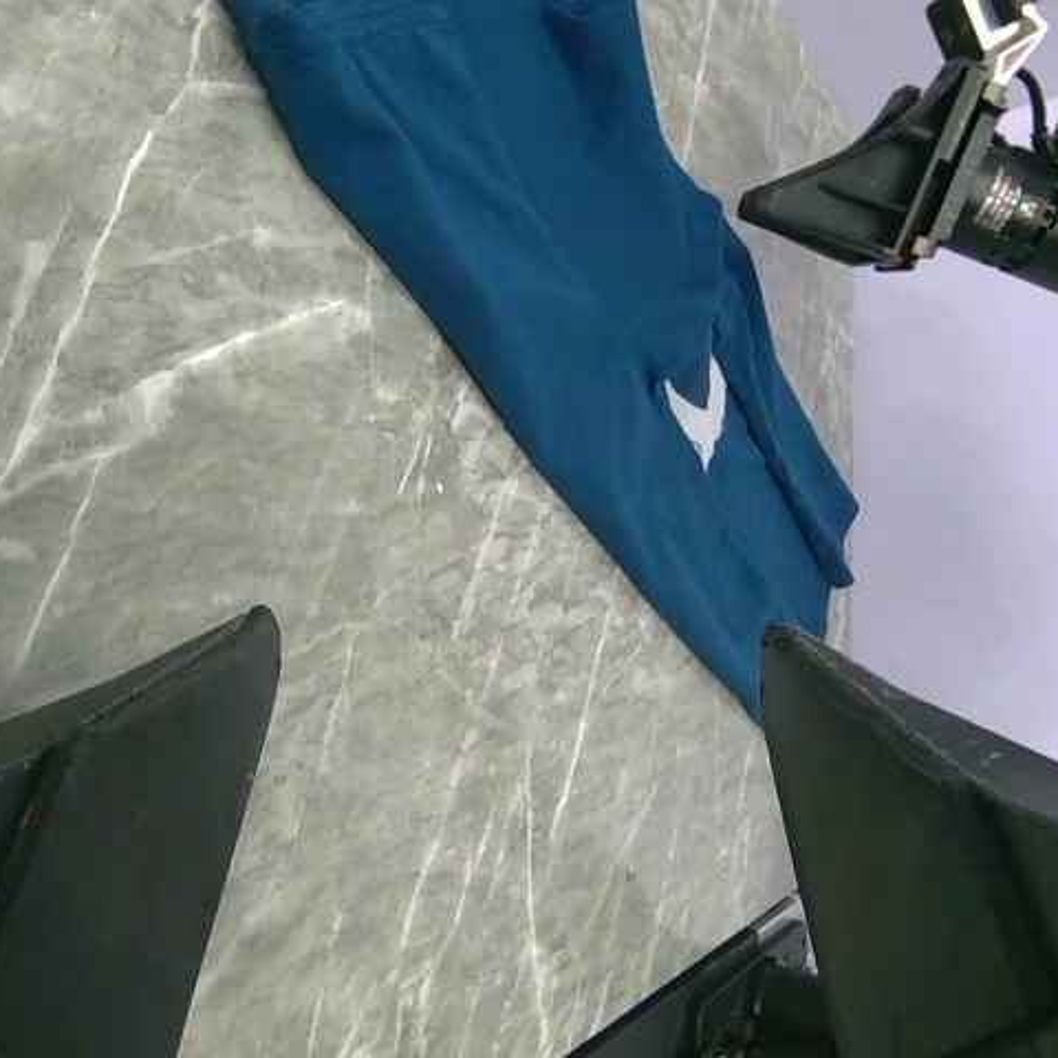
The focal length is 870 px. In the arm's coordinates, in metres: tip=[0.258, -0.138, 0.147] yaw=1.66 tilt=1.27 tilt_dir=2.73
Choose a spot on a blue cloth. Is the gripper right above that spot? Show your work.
Blue cloth: at (481, 133)
Going straight down, the gripper lands at: (94, 630)
Offset right in the image ≈ 0.125 m
Offset up in the image ≈ 0.194 m
Image right, in the arm's axes = (cos(yaw), sin(yaw)) = (cos(1.66), sin(1.66)) = (-0.089, 0.996)
Image up, in the arm's axes = (-sin(yaw), cos(yaw)) = (-0.996, -0.089)
Move = offset right × image right + offset up × image up = 0.125 × (-0.089, 0.996) + 0.194 × (-0.996, -0.089) = (-0.204, 0.107) m
Goal = tip + move = (0.258, -0.138) + (-0.204, 0.107) = (0.054, -0.031) m
Length of the move = √((-0.204)² + 0.107²) = 0.230 m
Lined up (within 0.02 m)? 0.230 ≥ 0.02, so no
